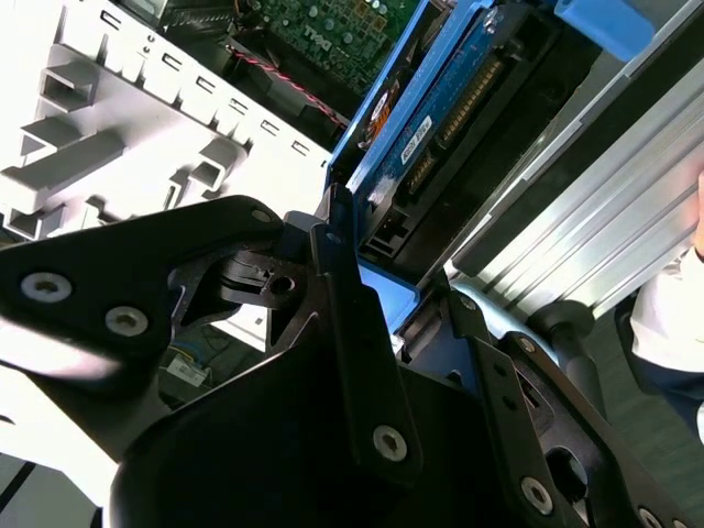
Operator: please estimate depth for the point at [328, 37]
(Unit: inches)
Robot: 14.9
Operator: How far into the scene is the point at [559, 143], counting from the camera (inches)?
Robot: 10.4
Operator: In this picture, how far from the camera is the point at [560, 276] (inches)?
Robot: 19.9
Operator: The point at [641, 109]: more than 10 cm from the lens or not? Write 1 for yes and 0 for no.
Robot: 1
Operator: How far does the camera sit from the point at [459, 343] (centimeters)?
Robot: 10.4
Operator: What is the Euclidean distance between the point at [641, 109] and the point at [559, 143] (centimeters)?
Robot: 4.5
